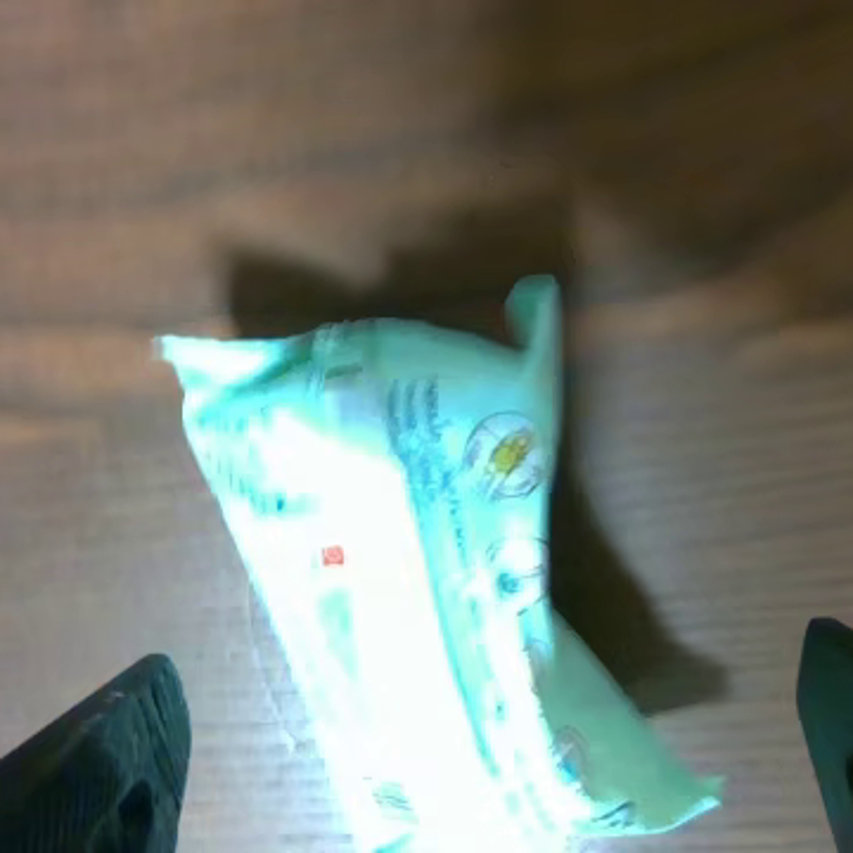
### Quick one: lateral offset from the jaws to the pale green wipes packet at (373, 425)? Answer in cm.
left 1.5 cm

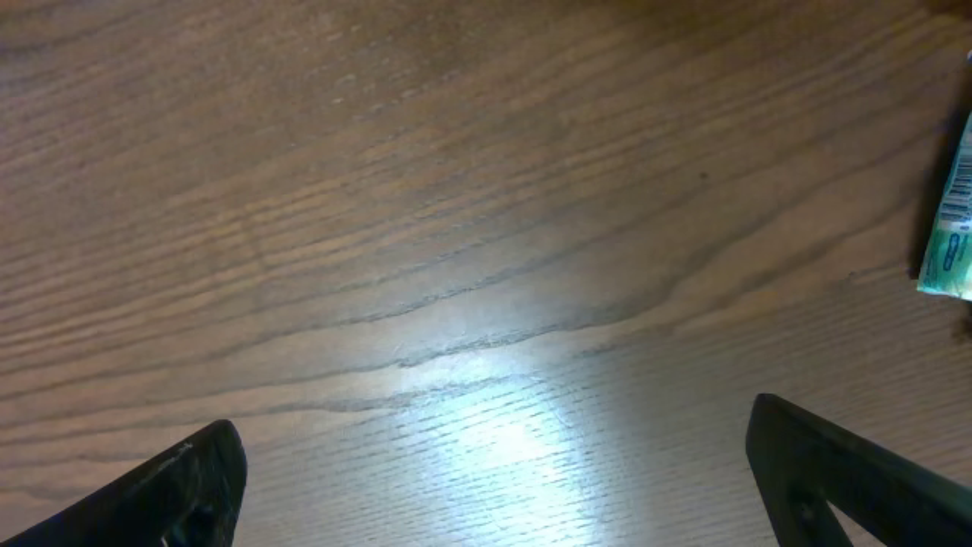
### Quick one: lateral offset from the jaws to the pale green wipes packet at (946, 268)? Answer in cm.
right 18.6 cm

